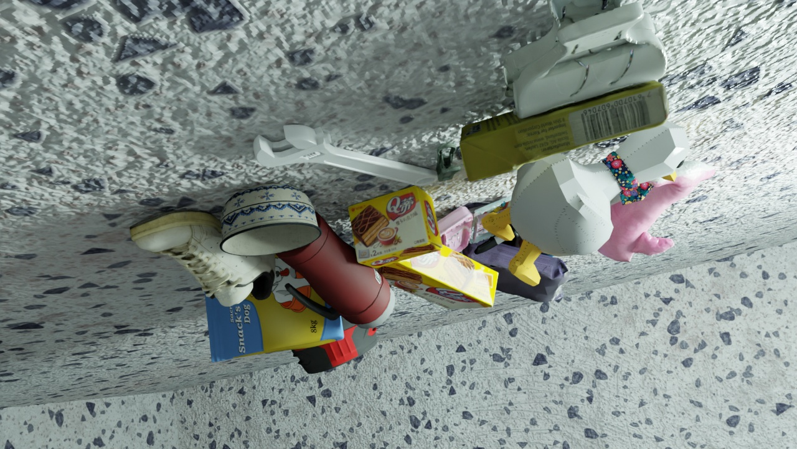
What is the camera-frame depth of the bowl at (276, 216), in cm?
66.4
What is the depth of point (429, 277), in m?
0.888
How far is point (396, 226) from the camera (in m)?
0.749
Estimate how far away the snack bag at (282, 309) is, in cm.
90.3
